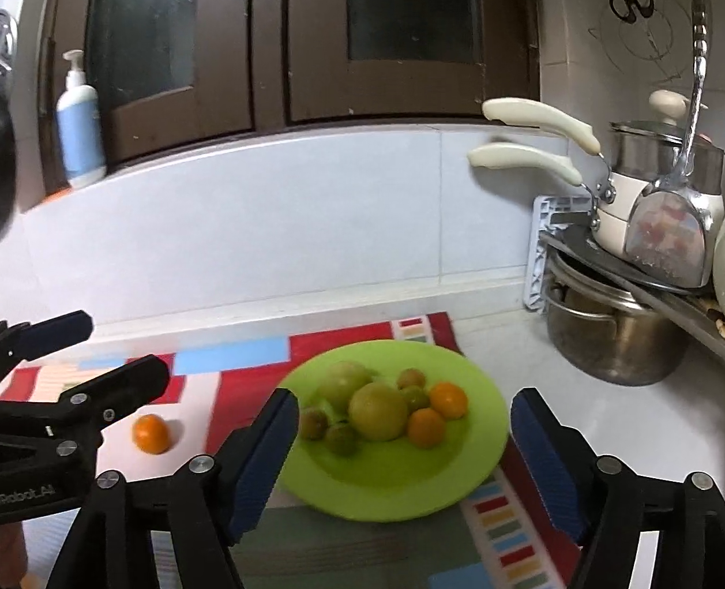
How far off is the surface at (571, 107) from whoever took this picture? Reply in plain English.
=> From the viewpoint of this photo, the surface at (571, 107) is 366 millimetres away.
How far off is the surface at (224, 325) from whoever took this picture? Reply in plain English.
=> From the viewpoint of this photo, the surface at (224, 325) is 421 millimetres away.
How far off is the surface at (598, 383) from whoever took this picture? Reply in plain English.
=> From the viewpoint of this photo, the surface at (598, 383) is 321 millimetres away.
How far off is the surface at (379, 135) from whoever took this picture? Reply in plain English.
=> From the viewpoint of this photo, the surface at (379, 135) is 365 millimetres away.
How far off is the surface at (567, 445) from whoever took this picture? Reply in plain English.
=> From the viewpoint of this photo, the surface at (567, 445) is 75 millimetres away.
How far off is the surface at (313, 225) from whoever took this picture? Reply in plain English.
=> From the viewpoint of this photo, the surface at (313, 225) is 401 millimetres away.
